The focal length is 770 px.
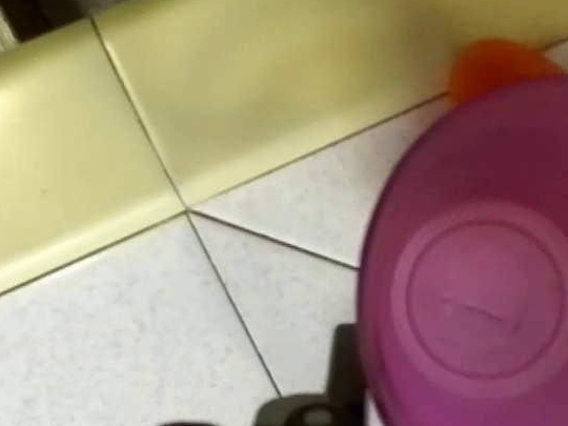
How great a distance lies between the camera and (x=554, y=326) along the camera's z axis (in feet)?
0.56

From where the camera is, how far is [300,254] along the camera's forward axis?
0.734 ft

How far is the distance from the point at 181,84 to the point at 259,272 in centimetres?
5.6

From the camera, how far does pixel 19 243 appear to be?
0.702ft

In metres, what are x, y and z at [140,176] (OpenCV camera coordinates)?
(-0.037, -0.009, 0.213)

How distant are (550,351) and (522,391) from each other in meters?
0.01

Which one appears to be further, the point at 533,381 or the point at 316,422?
the point at 533,381

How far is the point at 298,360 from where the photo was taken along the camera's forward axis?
0.751ft

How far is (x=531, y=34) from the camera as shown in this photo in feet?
0.70

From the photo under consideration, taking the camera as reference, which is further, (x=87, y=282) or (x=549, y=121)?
(x=87, y=282)

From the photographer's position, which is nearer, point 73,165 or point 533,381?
point 533,381

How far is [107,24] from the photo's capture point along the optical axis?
208 millimetres

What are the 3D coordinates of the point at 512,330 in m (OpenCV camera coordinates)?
(0.053, 0.027, 0.173)

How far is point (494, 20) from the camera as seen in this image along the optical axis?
0.21 metres

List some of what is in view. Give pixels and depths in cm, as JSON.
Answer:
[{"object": "cup", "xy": [545, 320], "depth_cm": 17.1}]

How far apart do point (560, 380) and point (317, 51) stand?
10.6 centimetres

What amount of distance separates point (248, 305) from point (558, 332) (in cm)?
9.2

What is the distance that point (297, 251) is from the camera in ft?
0.73
